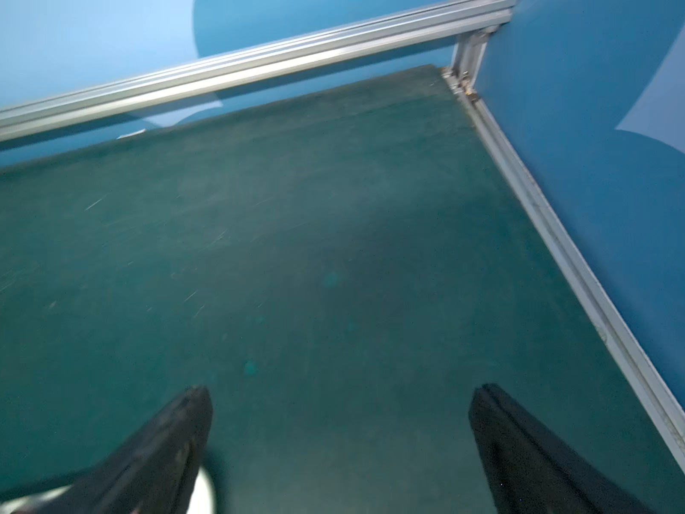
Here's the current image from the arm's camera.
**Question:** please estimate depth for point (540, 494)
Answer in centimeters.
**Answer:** 7.2

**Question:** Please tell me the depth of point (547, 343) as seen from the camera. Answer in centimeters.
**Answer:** 28.1

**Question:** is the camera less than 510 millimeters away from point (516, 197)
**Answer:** yep

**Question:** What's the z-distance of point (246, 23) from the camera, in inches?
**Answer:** 15.1

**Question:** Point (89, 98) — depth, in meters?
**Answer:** 0.391

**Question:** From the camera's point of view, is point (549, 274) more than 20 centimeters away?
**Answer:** yep

